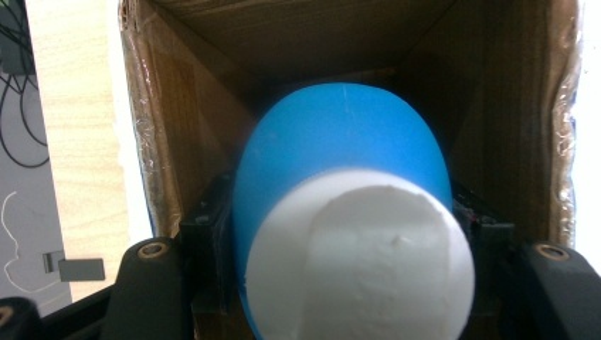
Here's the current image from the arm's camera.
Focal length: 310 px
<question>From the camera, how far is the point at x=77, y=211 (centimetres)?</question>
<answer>28.2 cm.</answer>
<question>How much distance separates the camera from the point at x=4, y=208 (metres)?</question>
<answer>1.101 m.</answer>
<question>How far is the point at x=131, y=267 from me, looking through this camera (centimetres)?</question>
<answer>6.4 cm.</answer>
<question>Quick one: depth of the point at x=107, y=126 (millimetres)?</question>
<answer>268 mm.</answer>
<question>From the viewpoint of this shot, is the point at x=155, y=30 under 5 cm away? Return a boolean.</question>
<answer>False</answer>
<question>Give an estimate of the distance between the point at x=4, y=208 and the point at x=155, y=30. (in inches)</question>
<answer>57.5 in.</answer>
